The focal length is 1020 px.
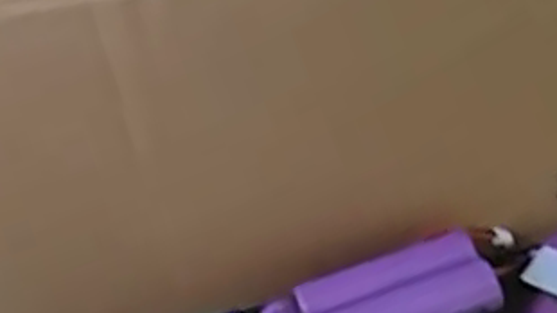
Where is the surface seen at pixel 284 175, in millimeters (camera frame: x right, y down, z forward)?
(2, 7, 354)

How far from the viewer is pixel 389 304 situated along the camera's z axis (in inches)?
13.94

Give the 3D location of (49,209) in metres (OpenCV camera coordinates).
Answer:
(-0.076, 0.018, 0.349)

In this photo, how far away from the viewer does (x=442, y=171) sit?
36.7 cm

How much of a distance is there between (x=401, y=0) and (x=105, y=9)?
8.7 centimetres

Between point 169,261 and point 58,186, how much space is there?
5.4 centimetres

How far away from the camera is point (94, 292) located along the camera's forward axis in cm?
37.8

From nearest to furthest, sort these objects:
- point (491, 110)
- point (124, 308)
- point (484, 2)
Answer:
1. point (484, 2)
2. point (491, 110)
3. point (124, 308)

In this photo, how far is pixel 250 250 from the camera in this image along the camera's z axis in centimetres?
37.9

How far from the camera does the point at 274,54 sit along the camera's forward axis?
0.313m

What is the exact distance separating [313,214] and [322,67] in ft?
0.230

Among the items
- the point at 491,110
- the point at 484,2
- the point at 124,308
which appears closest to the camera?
the point at 484,2

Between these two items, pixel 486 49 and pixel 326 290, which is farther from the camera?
pixel 326 290

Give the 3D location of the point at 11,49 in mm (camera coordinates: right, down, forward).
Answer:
(-76, -31, 298)

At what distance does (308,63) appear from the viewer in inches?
12.56

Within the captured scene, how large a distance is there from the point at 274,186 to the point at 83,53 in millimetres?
88

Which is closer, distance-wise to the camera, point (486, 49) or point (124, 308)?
point (486, 49)

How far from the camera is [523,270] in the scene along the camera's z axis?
37.5 cm

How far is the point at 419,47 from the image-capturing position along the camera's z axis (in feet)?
1.059

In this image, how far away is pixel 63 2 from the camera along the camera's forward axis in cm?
29.0

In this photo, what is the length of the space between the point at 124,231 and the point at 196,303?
0.164 feet

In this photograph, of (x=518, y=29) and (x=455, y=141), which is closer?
(x=518, y=29)

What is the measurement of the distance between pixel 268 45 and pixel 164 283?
115 millimetres
